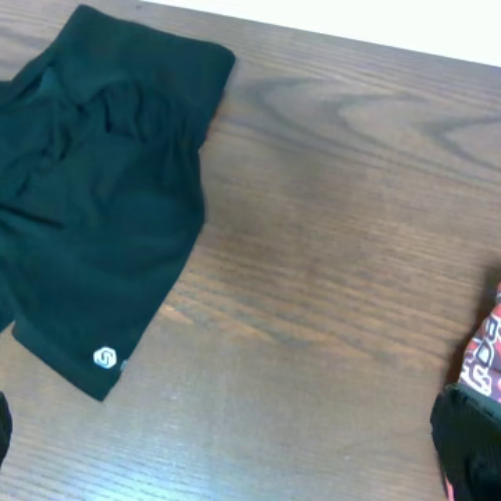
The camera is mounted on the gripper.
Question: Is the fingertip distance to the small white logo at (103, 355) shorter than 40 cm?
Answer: Yes.

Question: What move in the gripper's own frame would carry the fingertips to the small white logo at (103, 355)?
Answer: Left: 10.2 cm, down: 17.7 cm, forward: 23.5 cm.

